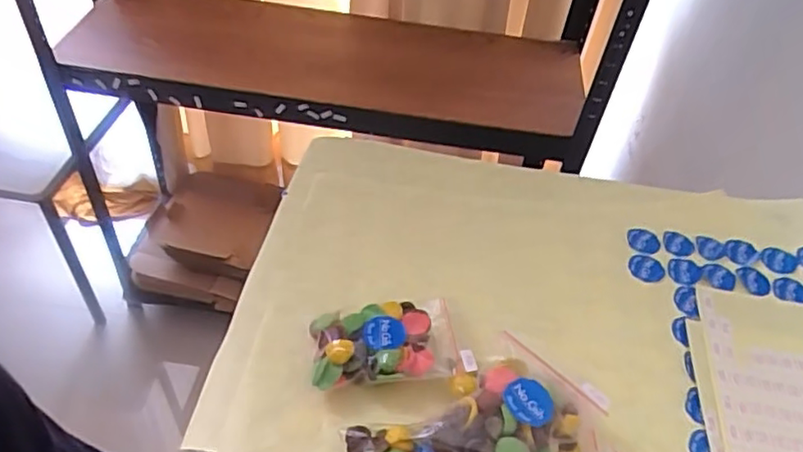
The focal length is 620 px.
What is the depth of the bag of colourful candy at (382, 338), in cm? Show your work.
Edges: (311, 377), (475, 360)
Actual size ≈ 11.4 cm
Size in pixels = sqrt((475 - 311)^2 + (377 - 360)^2) = 165 px
Depth = focal length * actual size / size in pixels = 620 * 11.4 / 165 = 42.8 cm
